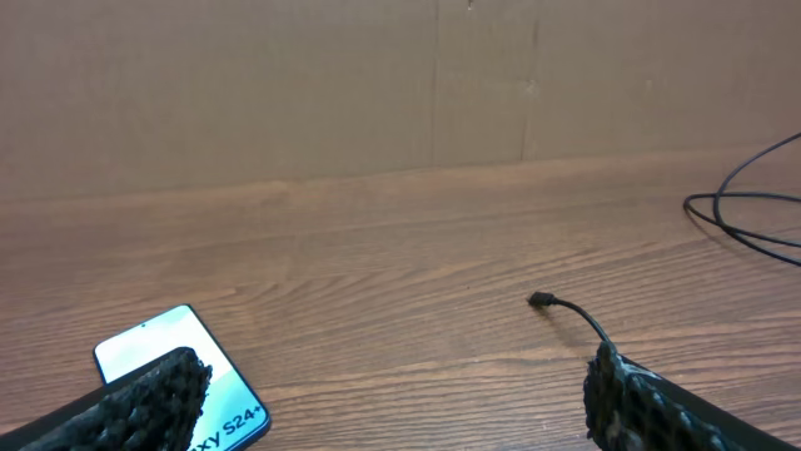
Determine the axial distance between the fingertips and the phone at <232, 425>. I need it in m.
Estimated 0.103 metres.
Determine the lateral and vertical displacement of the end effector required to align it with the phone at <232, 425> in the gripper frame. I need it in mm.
Move 106 millimetres to the left and 153 millimetres down.
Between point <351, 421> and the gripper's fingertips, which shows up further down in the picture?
Point <351, 421> is further down in the picture.
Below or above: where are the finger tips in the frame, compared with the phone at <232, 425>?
The finger tips appear above the phone at <232, 425> in the frame.
